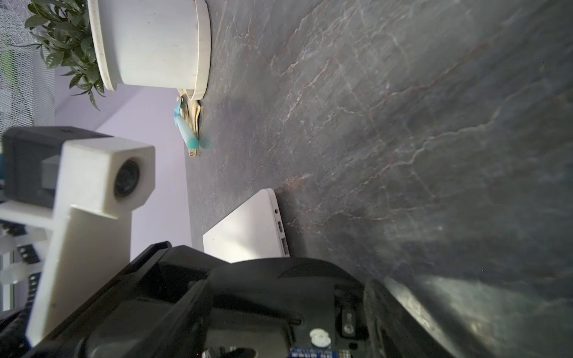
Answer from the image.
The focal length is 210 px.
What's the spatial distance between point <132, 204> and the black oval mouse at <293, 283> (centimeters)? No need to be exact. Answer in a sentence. The actual distance between point <132, 204> and the black oval mouse at <293, 283> is close to 8 cm.
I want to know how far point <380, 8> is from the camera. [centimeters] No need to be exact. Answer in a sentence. Point <380, 8> is at a depth of 10 cm.
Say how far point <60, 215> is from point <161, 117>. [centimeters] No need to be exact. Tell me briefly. Straight-line distance, point <60, 215> to point <161, 117>: 68 cm.
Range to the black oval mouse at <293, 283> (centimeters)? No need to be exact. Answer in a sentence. The z-distance from the camera to the black oval mouse at <293, 283> is 10 cm.
